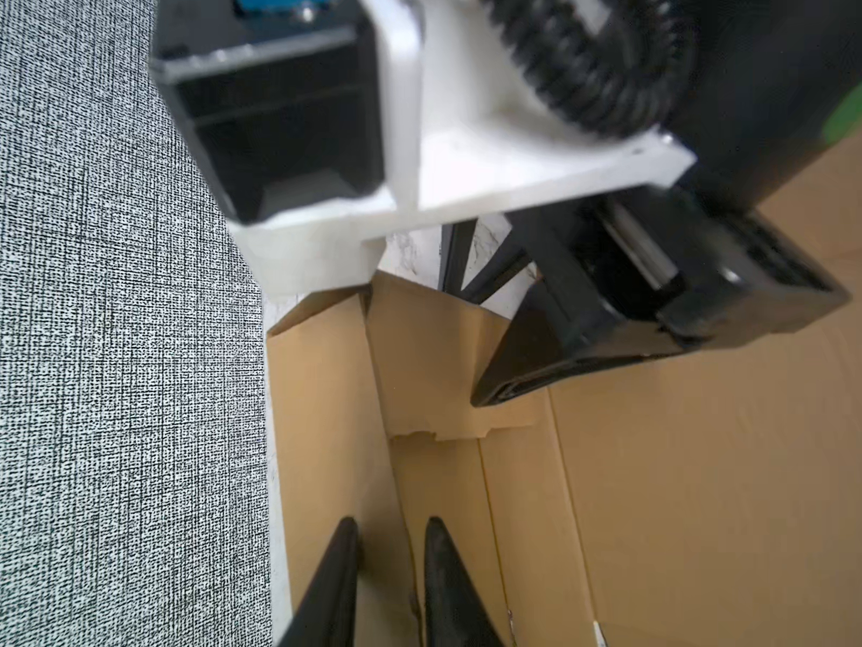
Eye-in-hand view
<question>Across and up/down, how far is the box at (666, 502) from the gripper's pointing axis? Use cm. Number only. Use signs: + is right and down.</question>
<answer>[+13.0, +5.3]</answer>
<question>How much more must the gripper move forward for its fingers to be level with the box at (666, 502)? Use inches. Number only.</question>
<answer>2.1</answer>
